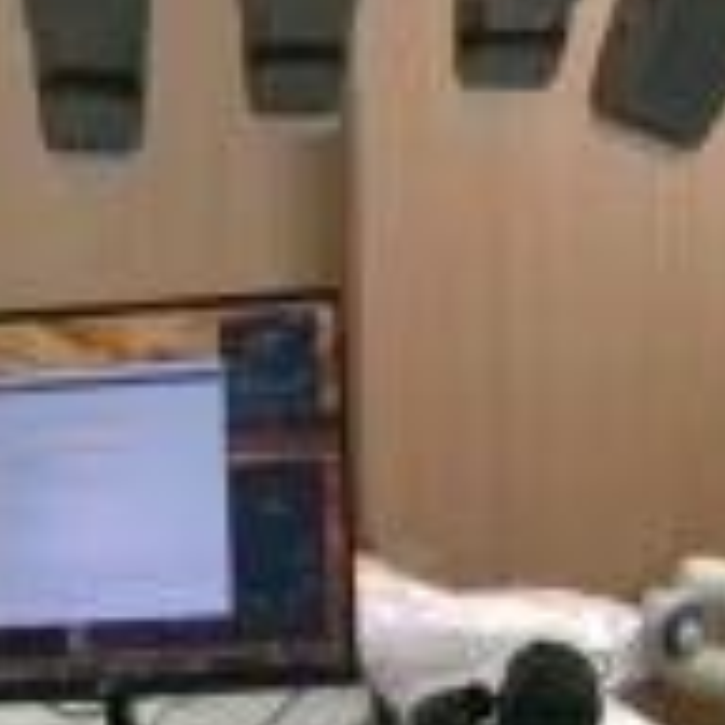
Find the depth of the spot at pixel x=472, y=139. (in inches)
Relative to the camera, the spot at pixel x=472, y=139 sits at a depth of 106.8 in.

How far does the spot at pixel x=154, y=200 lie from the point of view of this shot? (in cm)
Relative to the camera, the spot at pixel x=154, y=200 sits at a depth of 268.7 cm.

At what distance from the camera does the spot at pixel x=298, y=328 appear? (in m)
The spot at pixel x=298, y=328 sits 1.113 m from the camera.

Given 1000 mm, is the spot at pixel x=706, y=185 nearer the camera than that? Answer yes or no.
no

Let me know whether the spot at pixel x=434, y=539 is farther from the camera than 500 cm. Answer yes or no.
no

